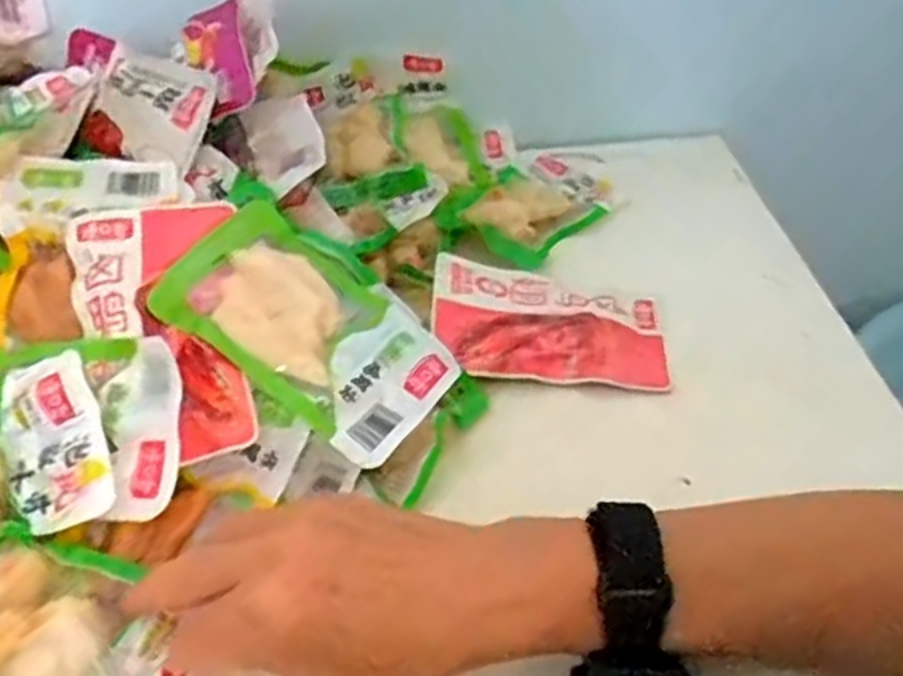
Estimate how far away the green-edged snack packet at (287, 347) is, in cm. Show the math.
Endpoints: (192, 247), (426, 418)
Actual size ≈ 14.7 cm
Apparent size = sqrt((426 - 192)^2 + (418 - 247)^2) = 290 px
Focal length ≈ 820 px
Depth = focal length * actual size / apparent size = 820 * 14.7 / 290 = 41.6 cm
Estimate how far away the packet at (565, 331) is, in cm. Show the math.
Endpoints: (430, 309), (667, 362)
Actual size ≈ 14.3 cm
Apparent size = sqrt((667 - 430)^2 + (362 - 309)^2) = 243 px
Depth = focal length * actual size / apparent size = 820 * 14.3 / 243 = 48.3 cm
